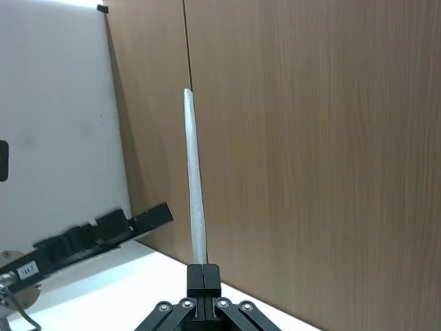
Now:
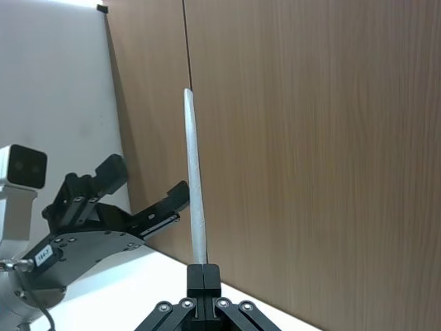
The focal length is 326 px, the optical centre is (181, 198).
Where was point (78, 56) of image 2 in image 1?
[78, 56]
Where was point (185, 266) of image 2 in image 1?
[185, 266]
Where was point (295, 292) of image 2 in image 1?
[295, 292]
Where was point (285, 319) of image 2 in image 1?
[285, 319]
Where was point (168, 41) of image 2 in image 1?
[169, 41]
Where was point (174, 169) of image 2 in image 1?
[174, 169]
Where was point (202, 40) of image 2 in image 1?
[203, 40]
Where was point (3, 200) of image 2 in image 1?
moved
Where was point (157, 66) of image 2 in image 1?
[157, 66]
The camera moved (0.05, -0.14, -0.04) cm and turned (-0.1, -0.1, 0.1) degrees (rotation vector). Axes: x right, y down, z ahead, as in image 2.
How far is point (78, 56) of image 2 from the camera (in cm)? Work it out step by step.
Match in image 1: (78, 56)
Lens distortion: small
With the camera's turn undone = (78, 56) rotated by (0.1, 0.1, -0.1) degrees = (78, 56)
Disparity in x = 78 − 78 = 0 px, too small to triangulate
Depth ≈ 88.4 cm
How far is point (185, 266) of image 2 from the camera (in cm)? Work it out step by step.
Match in image 1: (185, 266)
Lens distortion: small
With the camera's turn undone = (185, 266) rotated by (0.1, 0.1, -0.1) degrees = (186, 265)
Disparity in x = 186 − 185 = 1 px, too small to triangulate
Depth ≈ 80.3 cm
